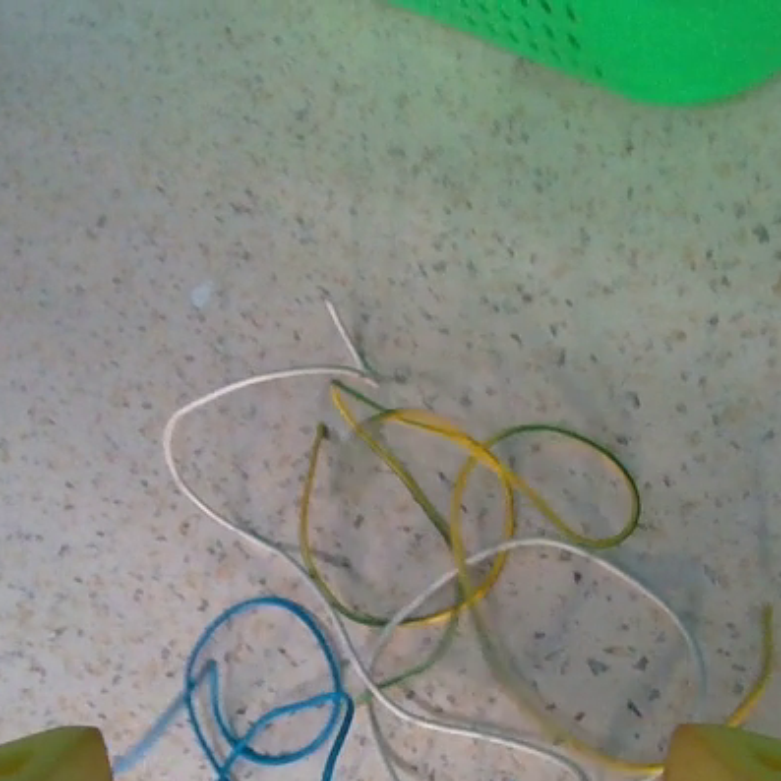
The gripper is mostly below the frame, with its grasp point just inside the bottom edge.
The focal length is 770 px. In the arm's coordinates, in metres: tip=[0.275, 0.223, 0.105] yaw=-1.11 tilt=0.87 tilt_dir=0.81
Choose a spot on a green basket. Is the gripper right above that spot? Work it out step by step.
Green basket: pixel (654, 50)
Spot straight below the gripper: (538, 761)
Offset right in the picture ≈ 0.047 m
Offset up in the picture ≈ 0.153 m
Picture right, in the arm's axes = (cos(yaw), sin(yaw)) = (cos(-1.11), sin(-1.11)) = (0.445, -0.896)
Picture up, in the arm's axes = (-sin(yaw), cos(yaw)) = (0.896, 0.445)
Move = offset right · picture right + offset up · picture up = 0.047 · (0.445, -0.896) + 0.153 · (0.896, 0.445) = (0.158, 0.026) m
Goal = tip + move = (0.275, 0.223) + (0.158, 0.026) = (0.433, 0.249) m
Distance to move = √(0.158² + 0.026²) = 0.160 m
Lined up (within 0.02 m)? 0.160 ≥ 0.02, so no
